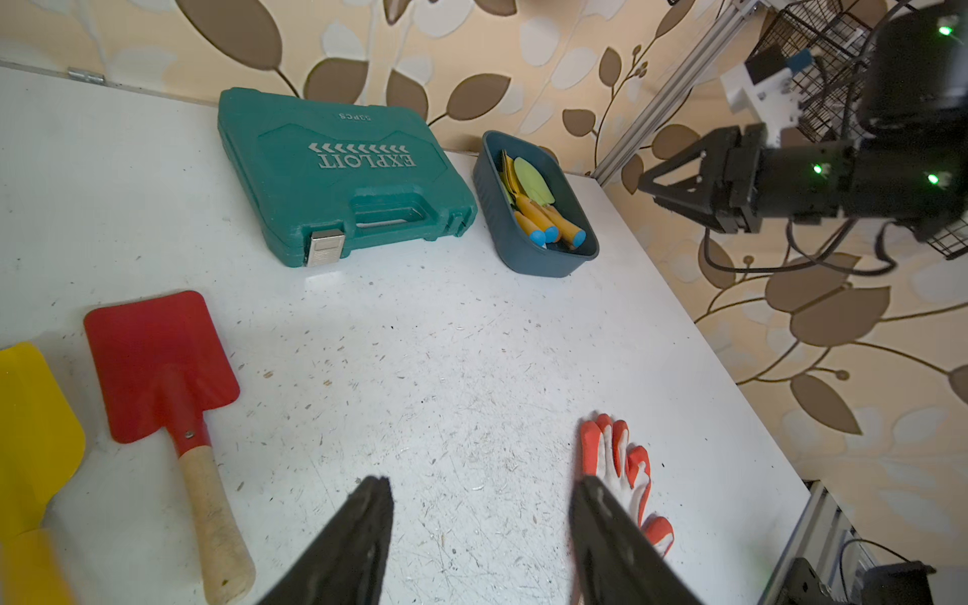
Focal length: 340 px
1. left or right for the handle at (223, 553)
Left.
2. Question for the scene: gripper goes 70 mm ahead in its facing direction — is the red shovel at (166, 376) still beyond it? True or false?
true
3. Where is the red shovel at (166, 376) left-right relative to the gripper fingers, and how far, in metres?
Approximately 0.224 m left.
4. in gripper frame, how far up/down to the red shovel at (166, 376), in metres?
The TCP, moving up or down in the end effector's frame to center on the red shovel at (166, 376), needs to go 0.065 m down.
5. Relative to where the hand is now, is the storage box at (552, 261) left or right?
Confirmed: right.
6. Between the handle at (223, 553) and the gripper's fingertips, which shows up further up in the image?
The gripper's fingertips are further up in the image.
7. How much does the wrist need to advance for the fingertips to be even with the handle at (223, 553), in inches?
About 1.8 in, forward only.
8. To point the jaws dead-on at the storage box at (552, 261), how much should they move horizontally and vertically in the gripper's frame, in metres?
The gripper should go 0.100 m right and 0.080 m down.
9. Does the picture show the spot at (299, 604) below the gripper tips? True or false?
True.
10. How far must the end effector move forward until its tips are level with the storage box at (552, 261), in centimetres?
Roughly 38.8 cm ahead of the tips.
